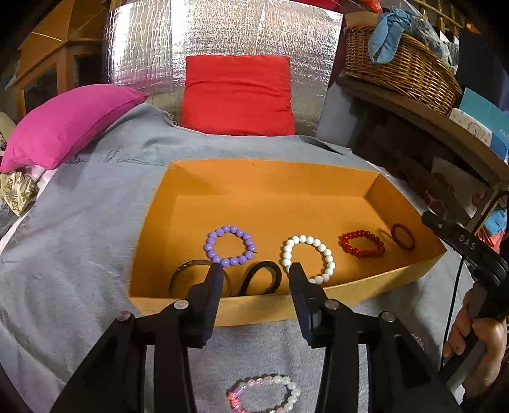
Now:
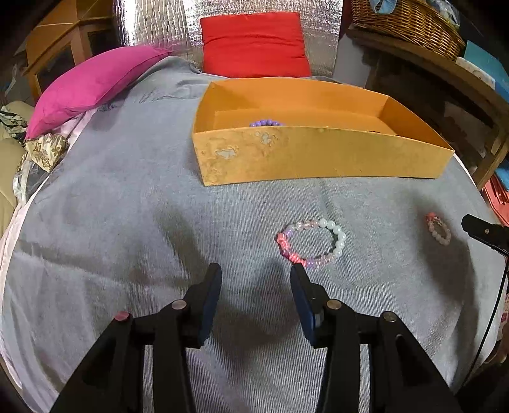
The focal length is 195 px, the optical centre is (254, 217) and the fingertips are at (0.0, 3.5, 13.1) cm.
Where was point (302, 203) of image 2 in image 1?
[258, 357]
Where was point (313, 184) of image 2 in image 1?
[274, 331]
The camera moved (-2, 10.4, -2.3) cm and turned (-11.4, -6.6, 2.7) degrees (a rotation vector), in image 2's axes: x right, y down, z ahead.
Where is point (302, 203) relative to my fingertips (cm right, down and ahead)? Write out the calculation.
Same point in image 1: (258, 357)
Lens distortion: too large to triangulate
Depth by eye ≈ 18.0 cm
Right of the camera = (x − centre x) × depth / focal length = (302 − 254) × 18.0 / 195 = 4.4 cm
Down from the camera = (y − centre y) × depth / focal length = (203 − 217) × 18.0 / 195 = -1.3 cm
Offset = (right, down, depth) − fingertips = (4.4, -1.3, 18.0) − (0.0, 3.5, 13.1) = (4.4, -4.8, 4.9) cm
Between the fingers? no
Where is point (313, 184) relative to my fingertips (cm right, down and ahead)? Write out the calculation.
Same point in image 1: (274, 331)
Lens distortion: too large to triangulate
Depth by eye ≈ 19.3 cm
Right of the camera ≈ 6.1 cm
Down from the camera ≈ -3.4 cm
Offset = (right, down, depth) − fingertips = (6.1, -3.4, 19.3) − (0.0, 3.5, 13.1) = (6.1, -6.9, 6.2) cm
Between the fingers? no
